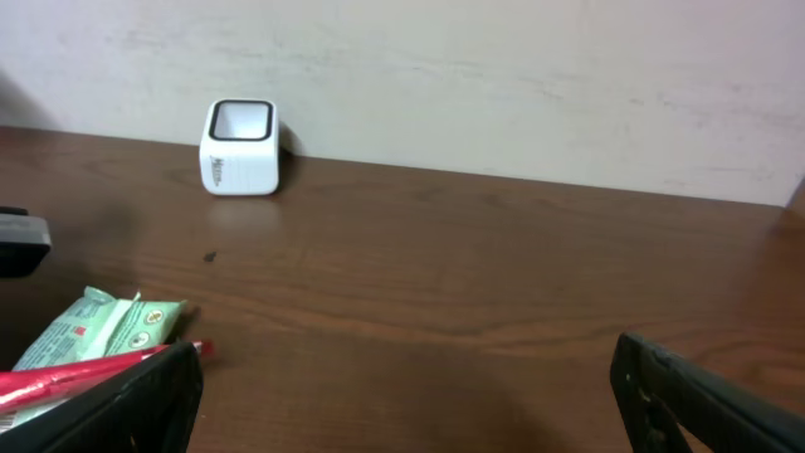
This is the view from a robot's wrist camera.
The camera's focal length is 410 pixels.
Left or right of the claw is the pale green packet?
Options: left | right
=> left
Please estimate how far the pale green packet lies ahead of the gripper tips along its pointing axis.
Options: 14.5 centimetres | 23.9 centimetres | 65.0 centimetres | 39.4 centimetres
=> 14.5 centimetres
